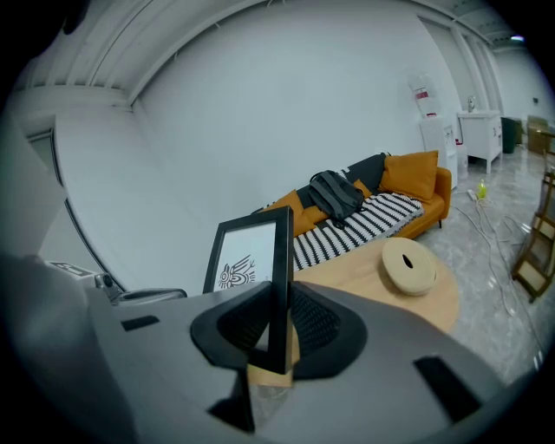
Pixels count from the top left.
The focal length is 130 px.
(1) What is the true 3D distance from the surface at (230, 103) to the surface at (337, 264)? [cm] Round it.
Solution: About 155 cm
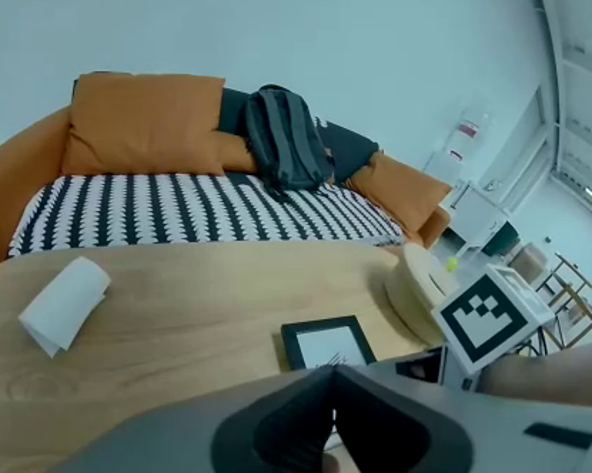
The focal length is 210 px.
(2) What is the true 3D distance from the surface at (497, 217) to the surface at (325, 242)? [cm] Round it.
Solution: About 277 cm
